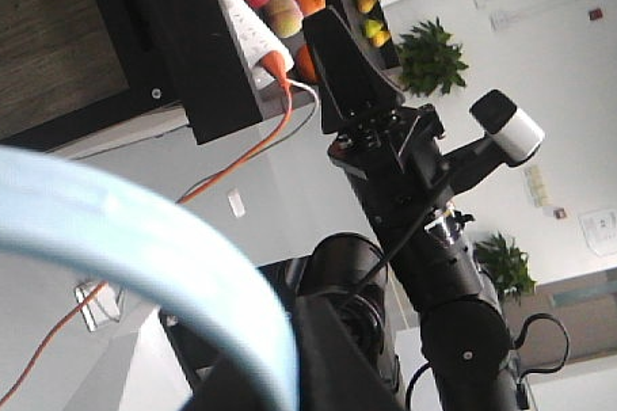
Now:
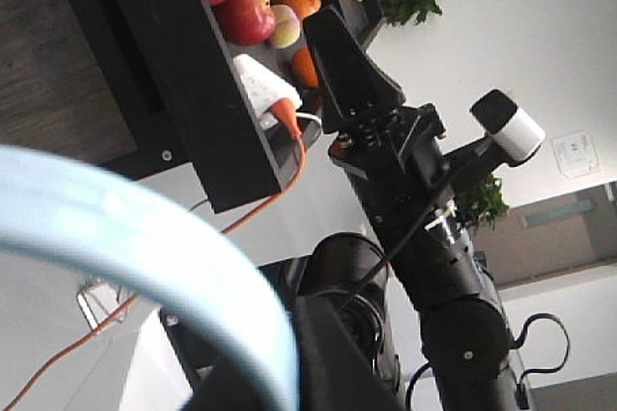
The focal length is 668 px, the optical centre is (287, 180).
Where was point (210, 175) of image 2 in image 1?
[195, 107]
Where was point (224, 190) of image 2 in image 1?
[208, 120]
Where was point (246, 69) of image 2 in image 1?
[234, 5]
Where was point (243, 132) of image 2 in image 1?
[228, 64]
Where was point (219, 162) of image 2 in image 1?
[204, 92]
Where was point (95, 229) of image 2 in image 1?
moved
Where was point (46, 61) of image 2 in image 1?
[50, 2]
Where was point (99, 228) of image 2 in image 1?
moved
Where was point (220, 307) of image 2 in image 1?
on the gripper
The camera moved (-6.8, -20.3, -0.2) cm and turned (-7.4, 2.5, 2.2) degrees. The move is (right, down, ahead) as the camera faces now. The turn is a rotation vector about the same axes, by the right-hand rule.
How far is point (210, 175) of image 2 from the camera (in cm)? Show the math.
Match in image 1: (195, 107)
Lens distortion: small
With the camera's turn undone = (195, 107) rotated by (7.4, -2.5, -2.2) degrees = (158, 21)
Shift in y = 21 - 175 = -154 px
Pixels from centre = 21 - 180 = -159 px
Depth = (focal length · move down - pixels from centre · move ahead) / shift = (668 · (-20.3) - (-159) · (-0.2)) / (-154) = (-13560.4 - 31.8) / (-154) = -13592.2 / (-154) = 88.3 cm
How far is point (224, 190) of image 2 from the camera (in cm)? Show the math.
Match in image 1: (208, 120)
Lens distortion: small
With the camera's turn undone = (208, 120) rotated by (7.4, -2.5, -2.2) degrees = (172, 35)
Shift in y = 35 - 190 = -155 px
Pixels from centre = 35 - 180 = -145 px
Depth = (focal length · move down - pixels from centre · move ahead) / shift = (668 · (-20.3) - (-145) · (-0.2)) / (-155) = (-13560.4 - 29) / (-155) = -13589.4 / (-155) = 87.7 cm
